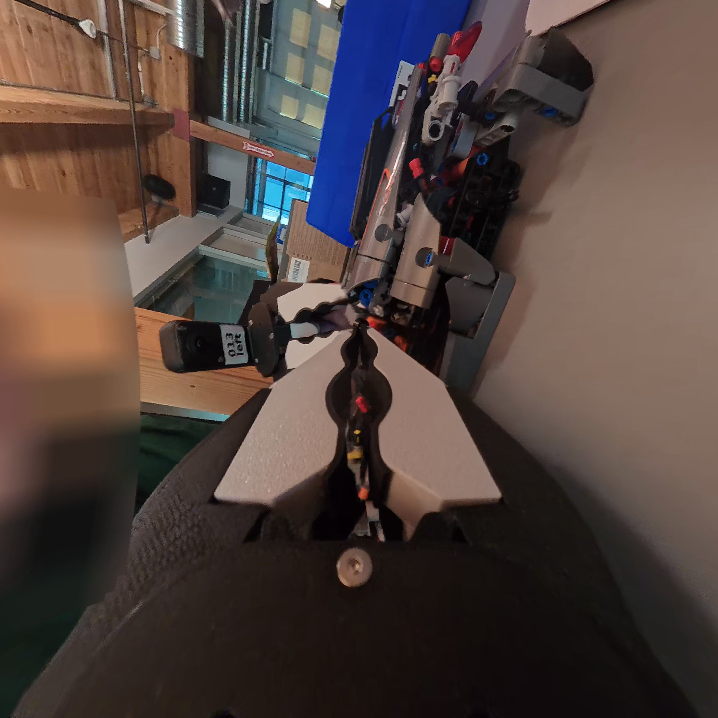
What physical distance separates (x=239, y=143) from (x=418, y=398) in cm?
549.7

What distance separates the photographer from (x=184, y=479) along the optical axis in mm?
67

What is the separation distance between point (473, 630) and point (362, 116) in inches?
14.67

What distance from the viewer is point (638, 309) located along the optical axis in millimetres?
81

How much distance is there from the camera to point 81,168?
3249 mm

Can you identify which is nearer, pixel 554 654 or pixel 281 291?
pixel 554 654

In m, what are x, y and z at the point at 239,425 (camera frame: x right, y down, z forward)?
(-0.032, 0.018, 0.081)

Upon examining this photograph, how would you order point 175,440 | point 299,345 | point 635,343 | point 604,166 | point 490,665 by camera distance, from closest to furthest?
point 490,665
point 635,343
point 604,166
point 299,345
point 175,440

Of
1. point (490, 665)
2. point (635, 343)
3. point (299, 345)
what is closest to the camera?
point (490, 665)

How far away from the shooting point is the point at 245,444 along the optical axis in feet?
0.247

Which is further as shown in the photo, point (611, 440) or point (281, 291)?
point (281, 291)

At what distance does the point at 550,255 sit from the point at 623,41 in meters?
0.073

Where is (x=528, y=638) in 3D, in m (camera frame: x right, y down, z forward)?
(0.024, 0.039, 0.042)

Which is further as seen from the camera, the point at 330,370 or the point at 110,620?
the point at 330,370

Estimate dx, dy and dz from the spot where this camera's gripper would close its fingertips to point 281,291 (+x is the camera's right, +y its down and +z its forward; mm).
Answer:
(-71, -47, 122)

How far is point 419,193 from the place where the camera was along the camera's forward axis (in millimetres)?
141

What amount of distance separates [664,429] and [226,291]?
5036 mm

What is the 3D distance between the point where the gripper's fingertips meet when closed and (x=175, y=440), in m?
0.351

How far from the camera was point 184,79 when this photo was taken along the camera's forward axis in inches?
153.23

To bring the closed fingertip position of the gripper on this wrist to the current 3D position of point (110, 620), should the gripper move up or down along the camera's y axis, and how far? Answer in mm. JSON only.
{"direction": "down", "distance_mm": 55}

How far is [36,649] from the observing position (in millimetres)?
207

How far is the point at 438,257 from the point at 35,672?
0.361m

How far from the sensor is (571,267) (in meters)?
0.105

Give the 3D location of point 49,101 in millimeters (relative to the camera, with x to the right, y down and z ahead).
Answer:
(-2476, -2058, 2408)

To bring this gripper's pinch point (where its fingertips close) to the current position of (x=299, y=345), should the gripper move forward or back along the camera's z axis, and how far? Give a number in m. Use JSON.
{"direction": "forward", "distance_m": 0.109}

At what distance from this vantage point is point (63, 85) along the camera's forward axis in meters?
2.852

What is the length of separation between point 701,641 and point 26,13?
4.574 metres
